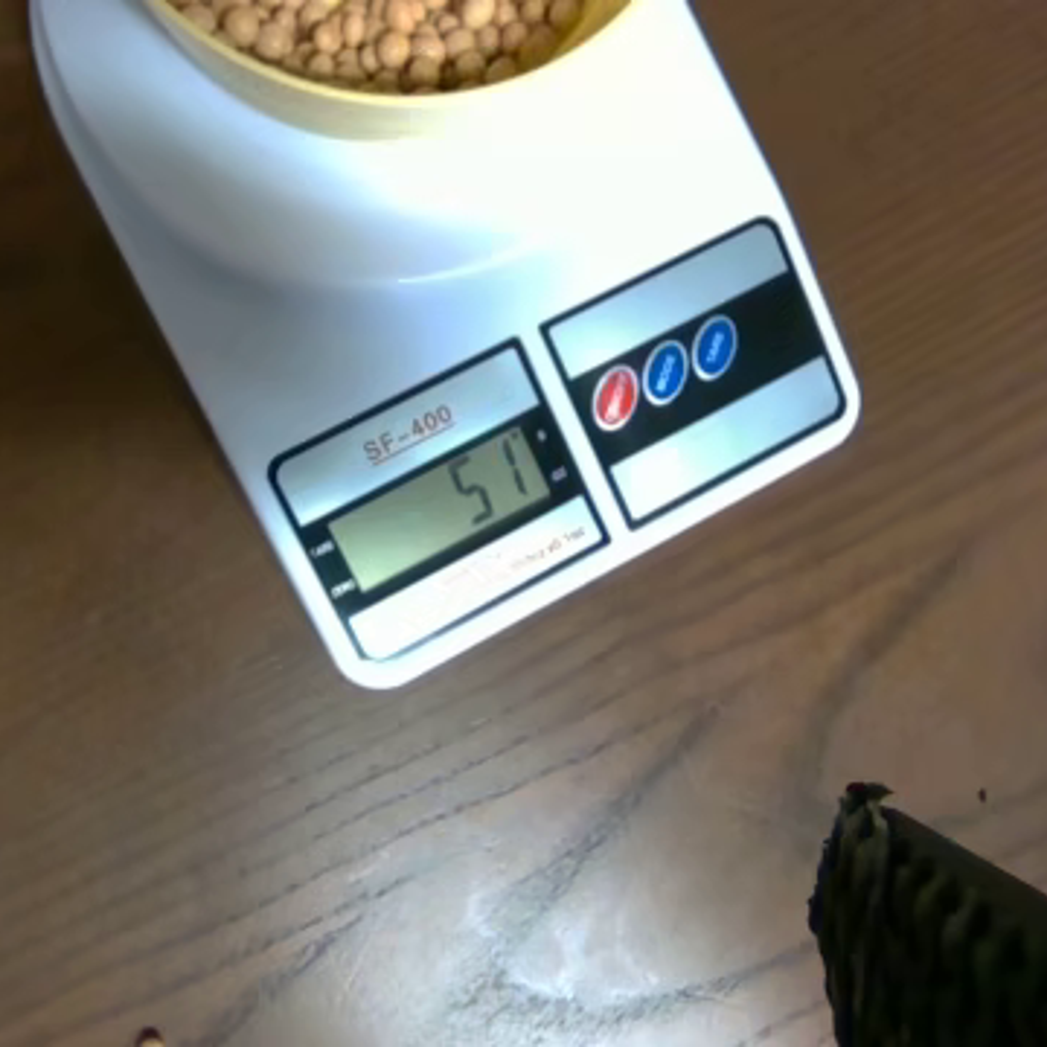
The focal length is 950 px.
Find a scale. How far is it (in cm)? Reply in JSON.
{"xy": [428, 350], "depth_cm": 22.1}
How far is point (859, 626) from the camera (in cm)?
25.8
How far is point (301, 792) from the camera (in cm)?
23.7
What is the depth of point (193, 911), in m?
0.232
